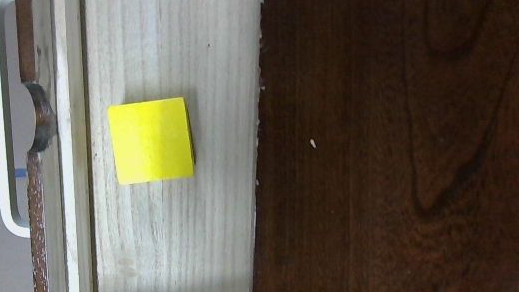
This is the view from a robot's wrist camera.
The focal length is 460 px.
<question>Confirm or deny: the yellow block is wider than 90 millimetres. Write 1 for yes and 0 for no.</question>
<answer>0</answer>
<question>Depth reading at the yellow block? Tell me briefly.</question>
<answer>It's 292 millimetres away.</answer>
